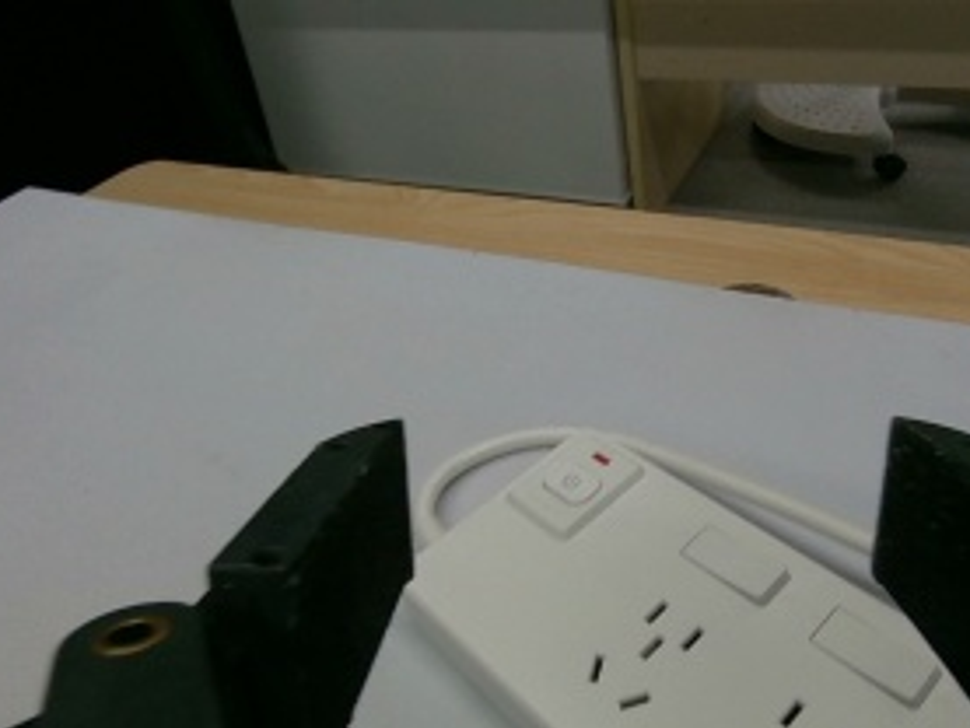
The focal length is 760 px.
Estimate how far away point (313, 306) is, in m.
0.400
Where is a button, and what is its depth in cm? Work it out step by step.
Position in the image: (737, 568)
Endpoints: (693, 538), (778, 589)
Apparent span = √((778 - 693)² + (589 - 538)²) = 99 px
Actual span ≈ 2.9 cm
Depth = focal length × actual span / apparent span = 760 × 2.9 / 99 = 22.3 cm
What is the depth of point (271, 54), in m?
1.594
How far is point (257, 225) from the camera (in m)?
0.479
